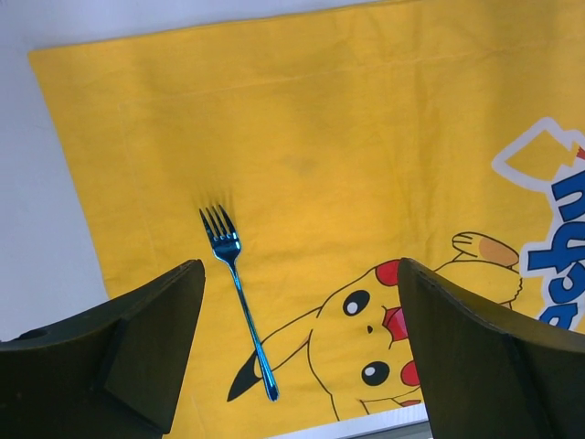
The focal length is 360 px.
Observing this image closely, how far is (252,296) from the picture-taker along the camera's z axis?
31.9 centimetres

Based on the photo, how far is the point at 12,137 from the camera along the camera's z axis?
256mm

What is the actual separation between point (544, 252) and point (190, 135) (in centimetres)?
34.6

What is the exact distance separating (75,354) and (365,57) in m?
0.271

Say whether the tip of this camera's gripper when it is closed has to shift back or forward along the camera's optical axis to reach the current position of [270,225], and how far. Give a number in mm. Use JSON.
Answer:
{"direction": "forward", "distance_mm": 152}

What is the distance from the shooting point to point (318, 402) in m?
0.366

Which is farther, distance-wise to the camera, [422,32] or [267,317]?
[267,317]

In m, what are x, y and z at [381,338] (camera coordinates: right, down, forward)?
(0.083, 0.117, 0.350)

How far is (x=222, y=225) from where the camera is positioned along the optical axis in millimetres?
296

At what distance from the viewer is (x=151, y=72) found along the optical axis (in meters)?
0.255

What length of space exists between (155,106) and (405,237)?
0.764 ft

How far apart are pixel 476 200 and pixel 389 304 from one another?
12.4 cm

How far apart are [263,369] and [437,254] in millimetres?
198

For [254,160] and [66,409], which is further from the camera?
[254,160]

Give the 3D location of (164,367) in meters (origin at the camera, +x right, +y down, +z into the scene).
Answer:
(-0.040, 0.044, 0.106)

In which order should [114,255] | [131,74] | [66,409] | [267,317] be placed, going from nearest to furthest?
[66,409], [131,74], [114,255], [267,317]

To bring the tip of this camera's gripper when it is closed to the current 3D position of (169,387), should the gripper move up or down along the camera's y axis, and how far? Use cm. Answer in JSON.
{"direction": "down", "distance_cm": 3.3}

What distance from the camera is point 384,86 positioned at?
280 mm

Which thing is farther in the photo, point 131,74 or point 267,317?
point 267,317

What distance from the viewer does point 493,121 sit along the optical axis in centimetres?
30.0

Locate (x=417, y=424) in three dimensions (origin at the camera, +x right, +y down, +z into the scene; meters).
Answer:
(0.136, 0.232, 0.400)

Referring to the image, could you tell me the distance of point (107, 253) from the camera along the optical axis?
29.0 cm

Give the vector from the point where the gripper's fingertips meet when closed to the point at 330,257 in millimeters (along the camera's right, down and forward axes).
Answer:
(29, 14, 169)

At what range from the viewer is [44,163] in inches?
10.38

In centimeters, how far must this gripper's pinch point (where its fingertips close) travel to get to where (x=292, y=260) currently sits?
16.6

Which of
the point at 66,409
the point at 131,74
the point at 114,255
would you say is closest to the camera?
the point at 66,409

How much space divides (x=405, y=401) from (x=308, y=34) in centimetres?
36.9
